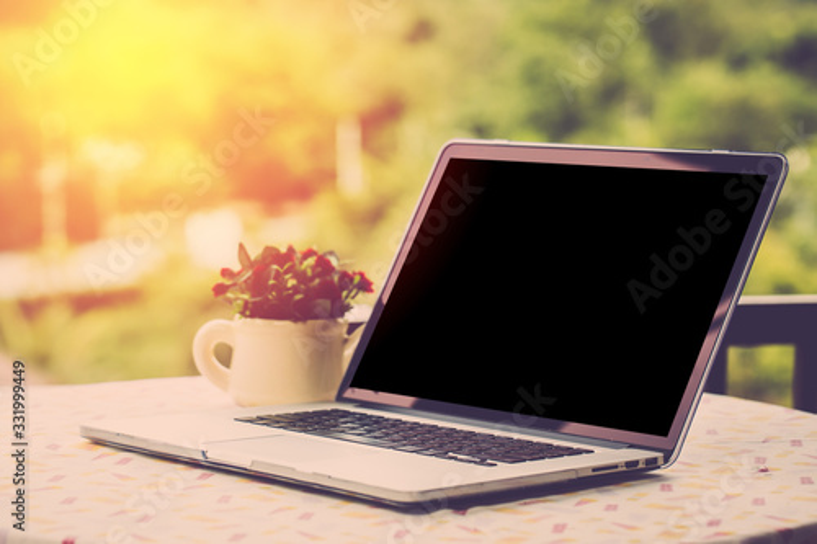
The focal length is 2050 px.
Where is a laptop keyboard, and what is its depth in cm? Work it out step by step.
Position in the image: (415, 438)
Opposite edges: (236, 419), (592, 451)
Apparent size = √((592 - 236)² + (451 - 419)²) = 357 px
Real size ≈ 26.3 cm
Distance from the camera = focal length × real size / apparent size = 2050 × 26.3 / 357 = 151.0 cm
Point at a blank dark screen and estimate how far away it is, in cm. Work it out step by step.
Position in the image: (562, 291)
Opposite edges: (366, 347), (742, 239)
Apparent size = √((742 - 366)² + (347 - 239)²) = 391 px
Real size ≈ 30.7 cm
Distance from the camera = focal length × real size / apparent size = 2050 × 30.7 / 391 = 161.0 cm
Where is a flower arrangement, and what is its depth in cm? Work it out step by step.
Position in the image: (290, 285)
Opposite edges: (214, 285), (371, 286)
Apparent size = √((371 - 214)² + (286 - 285)²) = 157 px
Real size ≈ 13.4 cm
Distance from the camera = focal length × real size / apparent size = 2050 × 13.4 / 157 = 175.0 cm
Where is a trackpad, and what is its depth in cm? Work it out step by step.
Position in the image: (276, 450)
Opposite edges: (205, 451), (361, 450)
Apparent size = √((361 - 205)² + (451 - 450)²) = 156 px
Real size ≈ 11.2 cm
Distance from the camera = focal length × real size / apparent size = 2050 × 11.2 / 156 = 147.2 cm
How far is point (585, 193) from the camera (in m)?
1.635
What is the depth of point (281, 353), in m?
1.724
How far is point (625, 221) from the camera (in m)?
1.605
